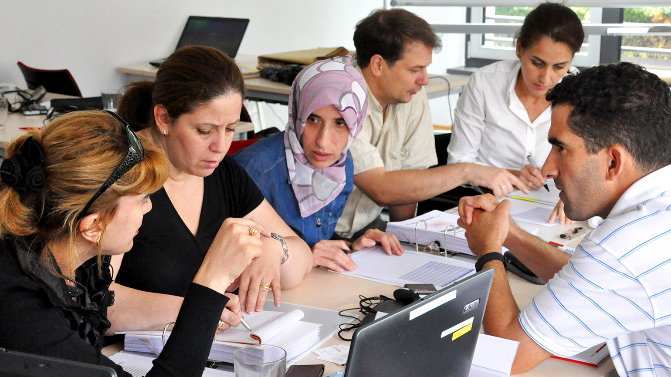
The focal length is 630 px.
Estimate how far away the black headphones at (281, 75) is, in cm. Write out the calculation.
Edges: (259, 70), (301, 70)
Actual span across the line of sight ≈ 26.5 cm
Span in pixels = 301 - 259 = 42 px
Depth = focal length × actual span / span in pixels = 630 × 26.5 / 42 = 397.5 cm
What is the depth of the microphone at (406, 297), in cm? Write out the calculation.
Edges: (393, 297), (420, 297)
Actual span across the line of sight ≈ 6.1 cm
Span in pixels = 420 - 393 = 27 px
Depth = focal length × actual span / span in pixels = 630 × 6.1 / 27 = 142.3 cm
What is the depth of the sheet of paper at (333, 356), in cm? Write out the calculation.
Edges: (313, 351), (347, 357)
Actual span across the line of sight ≈ 7.1 cm
Span in pixels = √((347 - 313)² + (357 - 351)²) = 35 px
Depth = focal length × actual span / span in pixels = 630 × 7.1 / 35 = 127.8 cm
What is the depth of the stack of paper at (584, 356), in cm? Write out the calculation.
Edges: (552, 357), (606, 343)
Actual span across the line of sight ≈ 11.5 cm
Span in pixels = √((606 - 552)² + (357 - 343)²) = 56 px
Depth = focal length × actual span / span in pixels = 630 × 11.5 / 56 = 129.4 cm
